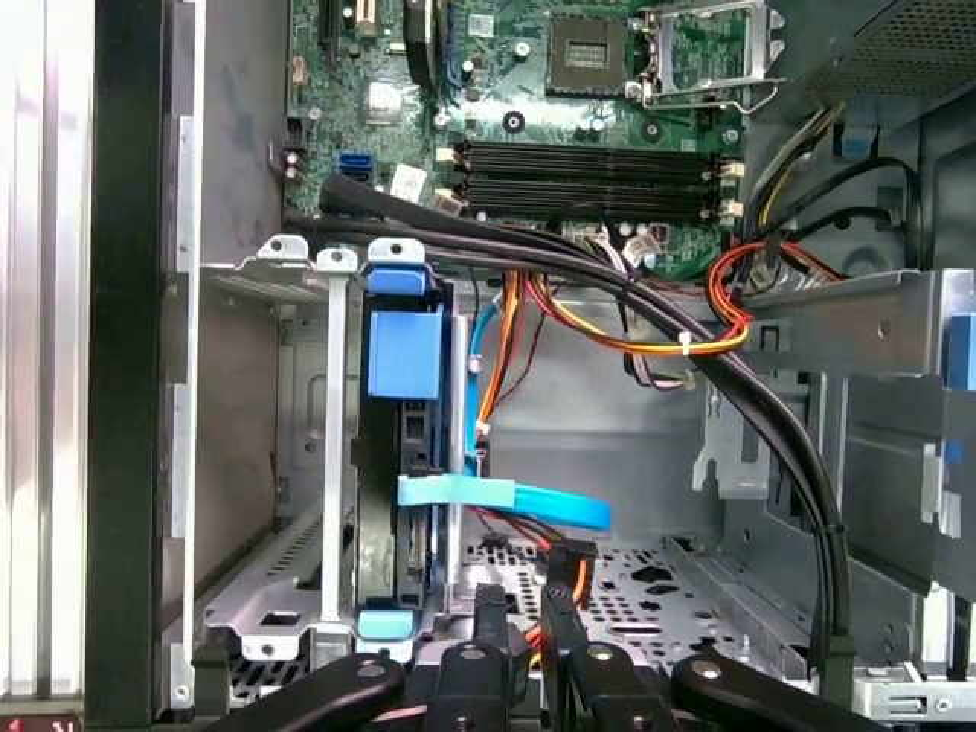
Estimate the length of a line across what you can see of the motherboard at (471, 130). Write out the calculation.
Actual size: about 24.3 cm
Endpoints: (287, 122), (741, 143)
Size in pixels = sqrt((741 - 287)^2 + (143 - 122)^2) = 454 px
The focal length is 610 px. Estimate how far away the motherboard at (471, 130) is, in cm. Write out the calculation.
Distance from the camera = focal length * actual size / size in pixels = 610 * 24.3 / 454 = 32.6 cm
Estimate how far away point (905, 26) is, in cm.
23.9
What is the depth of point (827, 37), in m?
0.265
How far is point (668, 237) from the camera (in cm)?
32.3
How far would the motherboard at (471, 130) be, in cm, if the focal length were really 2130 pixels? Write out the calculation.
Distance from the camera = focal length * actual size / size in pixels = 2130 * 24.3 / 454 = 114.0 cm
